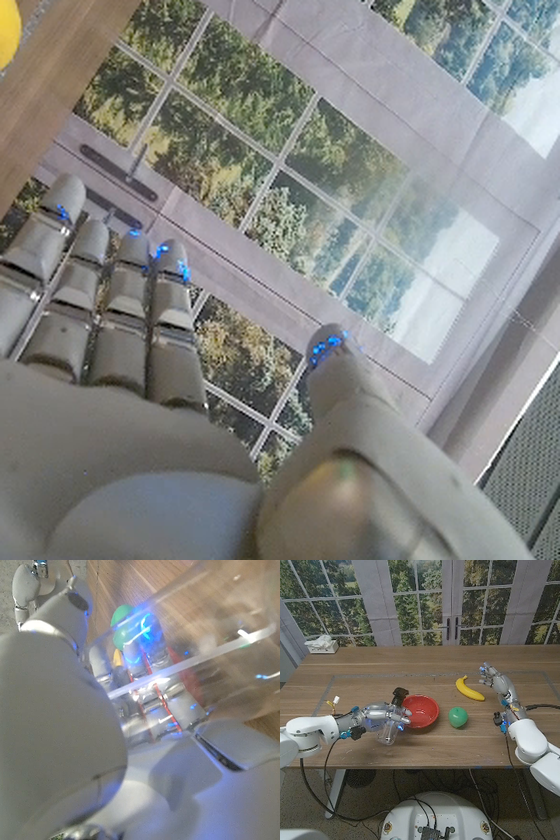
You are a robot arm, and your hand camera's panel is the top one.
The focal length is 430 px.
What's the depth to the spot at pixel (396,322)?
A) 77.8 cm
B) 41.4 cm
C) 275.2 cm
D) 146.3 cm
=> A)
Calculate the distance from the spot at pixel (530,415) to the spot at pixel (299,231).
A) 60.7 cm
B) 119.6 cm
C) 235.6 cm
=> B)
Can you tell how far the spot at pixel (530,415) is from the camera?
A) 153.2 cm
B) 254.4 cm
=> A)
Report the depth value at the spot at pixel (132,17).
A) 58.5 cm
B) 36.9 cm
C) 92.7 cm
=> A)
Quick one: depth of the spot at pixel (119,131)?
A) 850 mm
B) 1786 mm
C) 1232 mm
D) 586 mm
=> D)
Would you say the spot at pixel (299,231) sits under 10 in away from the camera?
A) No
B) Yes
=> A)
